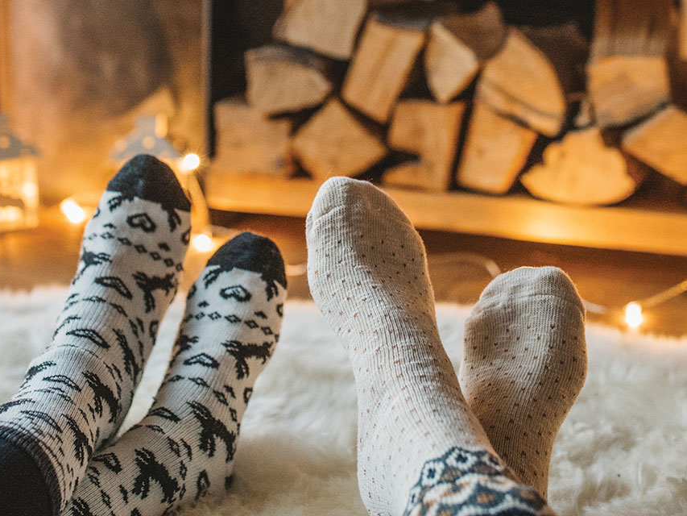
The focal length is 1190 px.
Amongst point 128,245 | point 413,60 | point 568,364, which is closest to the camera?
point 568,364

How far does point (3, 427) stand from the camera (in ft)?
2.48

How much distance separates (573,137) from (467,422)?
109cm

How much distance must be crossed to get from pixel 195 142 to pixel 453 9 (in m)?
0.57

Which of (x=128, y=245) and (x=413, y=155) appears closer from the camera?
(x=128, y=245)

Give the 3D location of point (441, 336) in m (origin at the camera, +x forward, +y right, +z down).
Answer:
(1.38, 0.11, 0.09)

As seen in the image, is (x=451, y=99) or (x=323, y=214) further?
(x=451, y=99)

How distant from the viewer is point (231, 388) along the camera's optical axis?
40.2 inches

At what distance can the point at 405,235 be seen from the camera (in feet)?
3.39

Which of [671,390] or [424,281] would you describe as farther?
[671,390]

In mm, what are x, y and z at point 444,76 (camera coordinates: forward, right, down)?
(1775, 152, -270)

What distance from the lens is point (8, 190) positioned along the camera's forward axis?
1992 millimetres

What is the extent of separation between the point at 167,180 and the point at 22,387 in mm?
378

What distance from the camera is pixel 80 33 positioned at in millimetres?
2059

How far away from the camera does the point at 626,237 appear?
176 centimetres

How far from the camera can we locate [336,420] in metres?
1.15

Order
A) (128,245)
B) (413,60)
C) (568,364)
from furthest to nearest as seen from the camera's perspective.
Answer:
(413,60) > (128,245) > (568,364)

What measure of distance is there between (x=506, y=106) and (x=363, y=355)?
966 mm

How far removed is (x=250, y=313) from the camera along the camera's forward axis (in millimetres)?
1083

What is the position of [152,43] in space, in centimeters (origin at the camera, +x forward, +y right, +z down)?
(206, -33, -37)

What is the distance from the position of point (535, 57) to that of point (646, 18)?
0.17 metres

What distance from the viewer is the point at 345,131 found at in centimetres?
185

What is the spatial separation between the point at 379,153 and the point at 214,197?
0.30 meters
